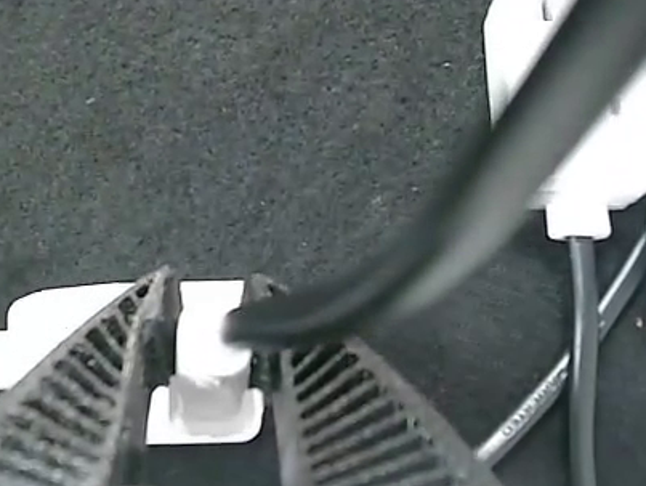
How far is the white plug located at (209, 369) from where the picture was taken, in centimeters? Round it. 12 cm
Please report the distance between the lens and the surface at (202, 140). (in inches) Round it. 6 in
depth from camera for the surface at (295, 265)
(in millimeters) 151 mm
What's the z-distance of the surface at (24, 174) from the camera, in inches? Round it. 6 in
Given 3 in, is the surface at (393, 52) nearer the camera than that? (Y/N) N
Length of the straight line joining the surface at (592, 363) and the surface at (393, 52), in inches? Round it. 3 in
